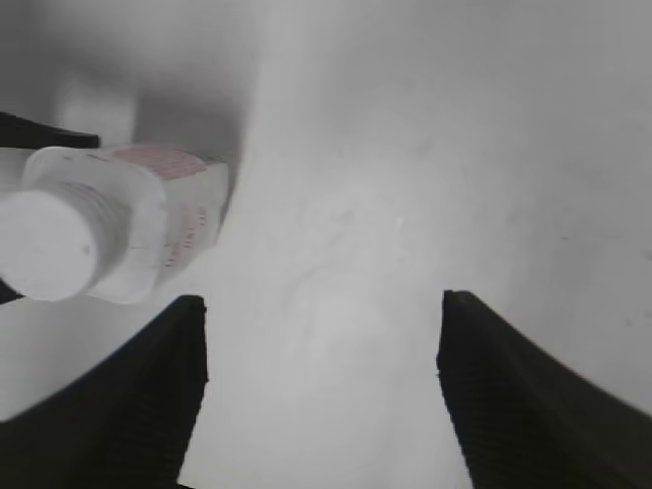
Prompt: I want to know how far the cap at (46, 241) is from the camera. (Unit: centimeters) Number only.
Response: 16.5

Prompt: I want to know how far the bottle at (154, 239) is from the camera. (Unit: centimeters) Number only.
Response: 19.3

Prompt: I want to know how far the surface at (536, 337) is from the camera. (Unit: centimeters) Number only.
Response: 27.2

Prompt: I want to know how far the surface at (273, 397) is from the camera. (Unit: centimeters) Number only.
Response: 31.0

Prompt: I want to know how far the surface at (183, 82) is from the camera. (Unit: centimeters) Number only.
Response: 26.9

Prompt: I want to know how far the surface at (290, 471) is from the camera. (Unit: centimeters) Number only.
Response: 32.2

